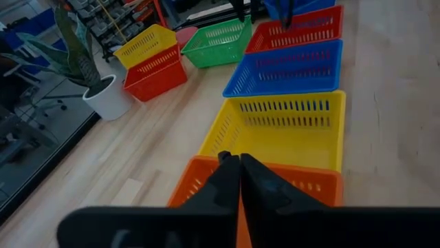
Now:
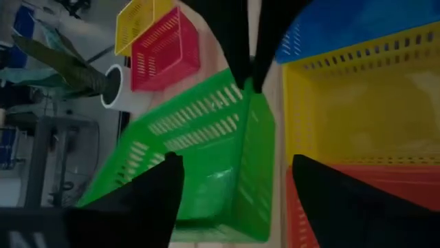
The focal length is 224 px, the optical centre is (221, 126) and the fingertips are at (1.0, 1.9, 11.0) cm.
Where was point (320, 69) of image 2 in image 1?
[250, 113]
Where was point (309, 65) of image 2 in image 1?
[243, 105]
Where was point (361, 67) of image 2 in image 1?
[276, 120]
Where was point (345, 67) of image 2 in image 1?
[266, 116]
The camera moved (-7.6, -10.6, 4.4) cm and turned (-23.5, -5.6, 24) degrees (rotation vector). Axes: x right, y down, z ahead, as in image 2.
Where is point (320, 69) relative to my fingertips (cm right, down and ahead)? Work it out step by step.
Match in image 1: (250, 113)
Lens distortion: small
With the camera's turn undone = (250, 113) rotated by (23.5, 5.6, -24) degrees = (247, -4)
Disparity in x = 247 - 320 = -73 px
Pixels from centre = 247 - 221 = 26 px
Depth = (focal length * move right - pixels from centre * move ahead) / disparity = (224 * (-7.6) - 26 * 4.4) / (-73) = (-1702.4 - 114.4) / (-73) = -1816.8 / (-73) = 24.9 cm
Right of the camera = (x - centre x) * depth / focal length = (320 - 221) * 24.9 / 224 = 11.0 cm
Down from the camera = (y - centre y) * depth / focal length = (69 - 126) * 24.9 / 224 = -6.3 cm
Offset = (right, down, depth) - fingertips = (11.0, -6.3, 24.9) - (1.0, 1.9, 11.0) = (10.0, -8.2, 13.9) cm
Between the fingers? no
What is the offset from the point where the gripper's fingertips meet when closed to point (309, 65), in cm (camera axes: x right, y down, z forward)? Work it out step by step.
Match in image 1: (243, 105)
Lens distortion: small
With the camera's turn undone = (243, 105) rotated by (23.5, 5.6, -24) degrees = (236, -9)
Disparity in y = -9 - 65 = -74 px
Pixels from centre = -9 - 126 = -135 px
Depth = (focal length * move down - pixels from centre * move ahead) / disparity = (224 * (-10.6) - (-135) * 4.4) / (-74) = (-2374.4 - (-594)) / (-74) = -1780.4 / (-74) = 24.1 cm
Right of the camera = (x - centre x) * depth / focal length = (309 - 221) * 24.1 / 224 = 9.5 cm
Down from the camera = (y - centre y) * depth / focal length = (65 - 126) * 24.1 / 224 = -6.6 cm
Offset = (right, down, depth) - fingertips = (9.5, -6.6, 24.1) - (1.0, 1.9, 11.0) = (8.5, -8.5, 13.1) cm
Between the fingers? no
